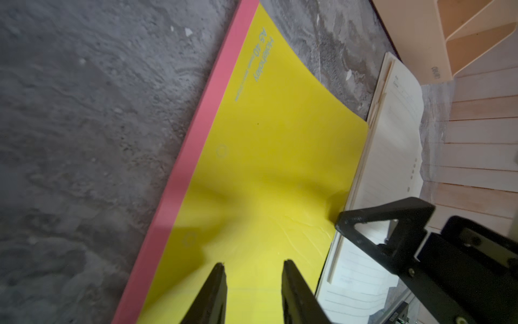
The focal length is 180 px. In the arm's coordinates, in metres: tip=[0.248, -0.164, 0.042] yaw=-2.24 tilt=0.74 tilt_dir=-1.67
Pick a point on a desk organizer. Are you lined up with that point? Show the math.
Desk organizer: pixel (415, 47)
Where the gripper would land if it went straight down: (230, 248)
Gap right in the picture ≈ 0.242 m
Gap up in the picture ≈ 0.171 m
Picture right, in the arm's axes = (cos(yaw), sin(yaw)) = (cos(-2.24), sin(-2.24)) = (-0.620, -0.784)
Picture up, in the arm's axes = (-sin(yaw), cos(yaw)) = (0.784, -0.620)
Move = gap right × picture right + gap up × picture up = 0.242 × (-0.620, -0.784) + 0.171 × (0.784, -0.620) = (-0.016, -0.296) m
Goal = tip + move = (0.248, -0.164) + (-0.016, -0.296) = (0.232, -0.460) m
Length of the move = √((-0.016)² + (-0.296)²) = 0.296 m
Lined up (within 0.02 m)? 0.296 ≥ 0.02, so no
